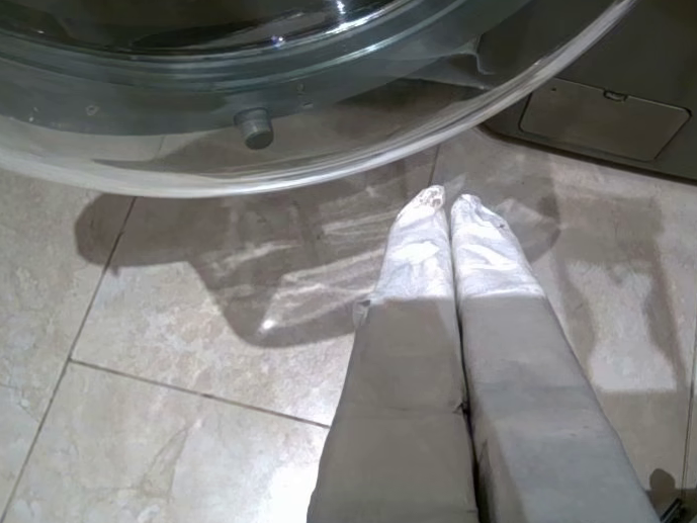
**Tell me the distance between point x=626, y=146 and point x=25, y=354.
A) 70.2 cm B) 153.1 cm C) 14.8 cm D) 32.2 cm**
A)

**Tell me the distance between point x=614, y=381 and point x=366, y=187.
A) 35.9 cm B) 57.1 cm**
A)

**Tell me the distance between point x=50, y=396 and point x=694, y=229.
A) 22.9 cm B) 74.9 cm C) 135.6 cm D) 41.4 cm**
B)

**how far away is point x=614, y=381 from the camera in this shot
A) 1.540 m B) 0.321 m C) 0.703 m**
C)

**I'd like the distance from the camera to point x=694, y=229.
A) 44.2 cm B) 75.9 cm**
B)

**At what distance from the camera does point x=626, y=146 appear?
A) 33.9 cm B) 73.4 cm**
B)

